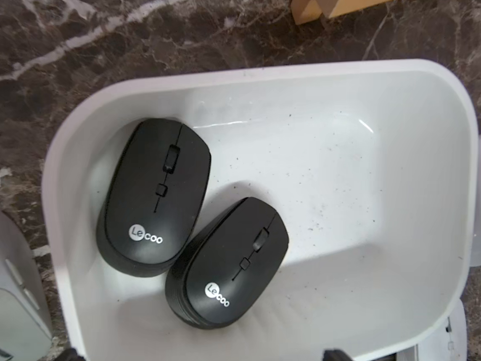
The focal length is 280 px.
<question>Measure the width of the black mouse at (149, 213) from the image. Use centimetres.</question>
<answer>~5.6 cm</answer>
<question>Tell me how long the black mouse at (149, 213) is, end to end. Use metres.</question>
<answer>~0.094 m</answer>
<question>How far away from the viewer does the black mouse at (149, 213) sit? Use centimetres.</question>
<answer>~17.2 cm</answer>
